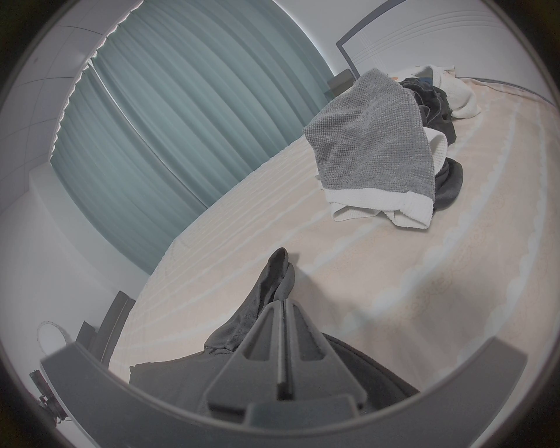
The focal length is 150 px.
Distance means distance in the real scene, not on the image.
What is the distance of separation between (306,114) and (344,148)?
1.31 meters

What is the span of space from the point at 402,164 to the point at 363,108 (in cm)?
10.7

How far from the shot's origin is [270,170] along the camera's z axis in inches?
26.62

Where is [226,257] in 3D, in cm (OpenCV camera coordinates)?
(-11.8, 7.4, 32.0)

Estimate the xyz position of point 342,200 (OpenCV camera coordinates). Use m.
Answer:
(0.084, -0.031, 0.193)

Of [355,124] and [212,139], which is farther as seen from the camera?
[212,139]

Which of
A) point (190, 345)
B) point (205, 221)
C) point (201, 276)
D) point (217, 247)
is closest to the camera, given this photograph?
point (190, 345)

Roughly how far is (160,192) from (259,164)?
1.05 metres

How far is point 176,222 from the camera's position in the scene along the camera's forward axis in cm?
147.2

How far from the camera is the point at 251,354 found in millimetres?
48

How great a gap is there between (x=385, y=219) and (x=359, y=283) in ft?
0.27

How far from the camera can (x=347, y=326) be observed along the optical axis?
0.10 metres

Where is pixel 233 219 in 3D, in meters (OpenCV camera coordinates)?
(-0.152, -0.015, 0.485)

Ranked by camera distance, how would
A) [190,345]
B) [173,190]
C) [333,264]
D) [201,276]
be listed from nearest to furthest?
[333,264]
[190,345]
[201,276]
[173,190]

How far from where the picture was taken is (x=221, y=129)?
1.10 m

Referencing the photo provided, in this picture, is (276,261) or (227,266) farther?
(227,266)

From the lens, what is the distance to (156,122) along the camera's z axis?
37.12 inches

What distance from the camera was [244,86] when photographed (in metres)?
0.95

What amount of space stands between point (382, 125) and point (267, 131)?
1.25m

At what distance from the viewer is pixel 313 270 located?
0.544 feet

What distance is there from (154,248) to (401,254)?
2.34 m

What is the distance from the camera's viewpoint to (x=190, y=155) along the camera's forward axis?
115.6cm

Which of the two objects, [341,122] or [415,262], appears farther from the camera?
[341,122]
